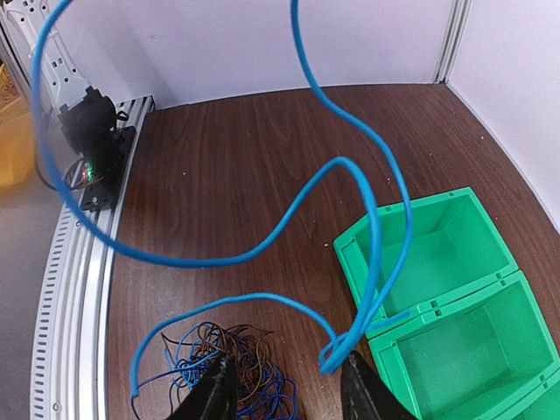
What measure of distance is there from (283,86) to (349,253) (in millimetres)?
465

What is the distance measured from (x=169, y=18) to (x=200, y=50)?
97 millimetres

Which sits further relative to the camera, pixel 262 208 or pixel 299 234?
pixel 262 208

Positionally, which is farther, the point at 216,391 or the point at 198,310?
the point at 198,310

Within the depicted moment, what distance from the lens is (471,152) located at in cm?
47.0

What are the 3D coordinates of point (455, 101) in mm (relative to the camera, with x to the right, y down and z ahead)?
(392, -245, 574)

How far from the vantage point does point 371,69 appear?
633 mm

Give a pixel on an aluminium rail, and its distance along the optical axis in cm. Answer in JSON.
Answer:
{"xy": [83, 262], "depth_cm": 35.4}

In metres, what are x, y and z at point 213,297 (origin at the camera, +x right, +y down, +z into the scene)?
(-0.082, 0.105, 0.331)

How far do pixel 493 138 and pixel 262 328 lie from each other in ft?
1.86

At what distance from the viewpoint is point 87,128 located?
0.35 m

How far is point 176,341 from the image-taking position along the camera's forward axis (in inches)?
11.74

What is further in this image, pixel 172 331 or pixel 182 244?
pixel 182 244

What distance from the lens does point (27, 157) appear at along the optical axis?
0.46m

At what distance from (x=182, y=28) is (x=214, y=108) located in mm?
183

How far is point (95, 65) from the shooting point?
0.50m

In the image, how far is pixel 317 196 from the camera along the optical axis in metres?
0.42

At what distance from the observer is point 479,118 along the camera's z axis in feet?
1.82
